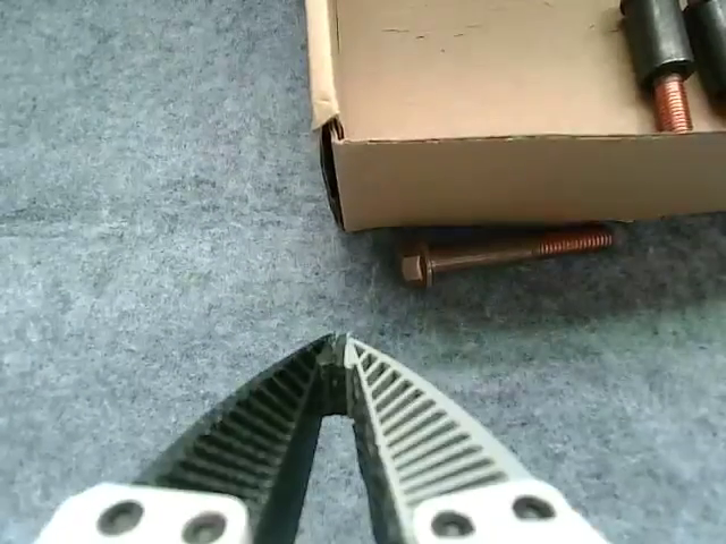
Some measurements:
The distance separating the surface at <556, 302> and the surface at <43, 129> is roughly 17.7 cm.
Of the surface at <399, 178> and the surface at <393, 26>, the lower depth value goes to the surface at <399, 178>.
Between the surface at <658, 316> and the surface at <272, 391>, the object deeper in the scene is the surface at <658, 316>.
The range from the camera to the surface at <556, 302> is 16.1 cm.
From the lens, the surface at <43, 129> is about 17.3 cm away.
distance from the surface at <272, 391> to the surface at <658, 316> is roughly 12.6 cm
In the real scene, the surface at <399, 178> and the surface at <205, 153> are separated by 7.6 cm, point to point.
In this image, the depth of the surface at <205, 153> is roughly 17.0 cm.
